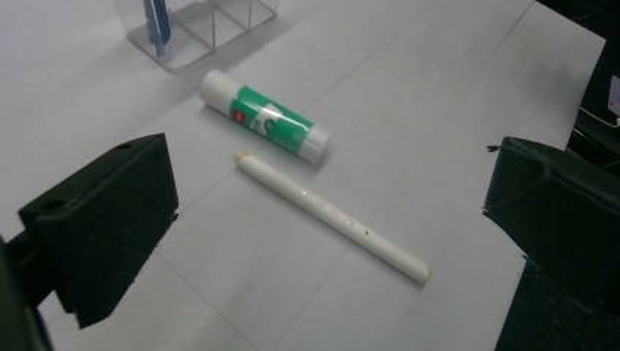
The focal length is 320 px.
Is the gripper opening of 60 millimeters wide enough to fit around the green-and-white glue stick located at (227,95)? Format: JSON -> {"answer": true}
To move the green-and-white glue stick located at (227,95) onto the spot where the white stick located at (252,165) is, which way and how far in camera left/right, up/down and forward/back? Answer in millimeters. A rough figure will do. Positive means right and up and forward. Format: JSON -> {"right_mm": 19, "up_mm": -49, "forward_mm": -7}
